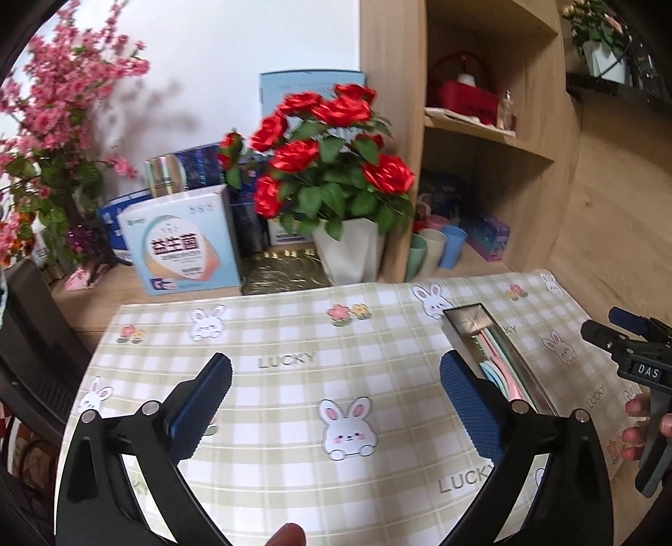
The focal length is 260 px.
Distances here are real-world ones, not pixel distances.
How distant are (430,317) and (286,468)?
0.370 metres

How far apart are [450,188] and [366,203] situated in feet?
1.645

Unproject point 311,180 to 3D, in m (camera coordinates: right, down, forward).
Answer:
(-0.033, -0.146, 0.364)

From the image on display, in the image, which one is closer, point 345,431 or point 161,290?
point 345,431

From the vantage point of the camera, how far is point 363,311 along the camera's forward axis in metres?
0.494

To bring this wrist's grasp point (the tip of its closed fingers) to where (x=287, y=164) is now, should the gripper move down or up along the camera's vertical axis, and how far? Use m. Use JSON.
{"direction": "up", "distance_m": 0.190}

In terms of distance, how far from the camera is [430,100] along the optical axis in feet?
1.784

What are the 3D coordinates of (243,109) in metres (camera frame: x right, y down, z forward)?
(-0.259, -0.488, 0.592)

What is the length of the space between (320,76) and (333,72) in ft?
0.121

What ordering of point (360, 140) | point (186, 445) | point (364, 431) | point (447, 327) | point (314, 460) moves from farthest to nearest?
point (447, 327)
point (360, 140)
point (364, 431)
point (314, 460)
point (186, 445)

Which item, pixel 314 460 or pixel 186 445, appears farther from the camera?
pixel 314 460

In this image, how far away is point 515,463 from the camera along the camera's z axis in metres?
0.041

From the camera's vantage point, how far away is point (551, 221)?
0.522 meters

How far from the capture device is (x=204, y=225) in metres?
0.492

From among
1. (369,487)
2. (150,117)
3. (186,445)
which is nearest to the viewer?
(186,445)

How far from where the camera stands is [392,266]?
55.2 centimetres

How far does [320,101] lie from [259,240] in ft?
1.404

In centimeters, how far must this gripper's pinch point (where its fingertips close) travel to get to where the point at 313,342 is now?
30.9

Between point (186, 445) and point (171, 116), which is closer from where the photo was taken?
point (186, 445)

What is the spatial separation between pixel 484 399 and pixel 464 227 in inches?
33.65

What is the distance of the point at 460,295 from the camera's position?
531mm

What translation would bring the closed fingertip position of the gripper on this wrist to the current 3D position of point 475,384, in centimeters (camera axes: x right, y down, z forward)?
(5.2, 0.4, -5.1)

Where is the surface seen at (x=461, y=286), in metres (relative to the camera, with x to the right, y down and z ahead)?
(0.297, 0.017, 0.551)

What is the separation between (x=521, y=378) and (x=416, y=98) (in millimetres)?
494

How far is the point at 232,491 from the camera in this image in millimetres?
217

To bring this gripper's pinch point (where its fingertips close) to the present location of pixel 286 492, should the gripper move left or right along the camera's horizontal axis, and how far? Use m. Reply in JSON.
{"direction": "left", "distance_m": 0.056}

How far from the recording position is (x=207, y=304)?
1.650ft
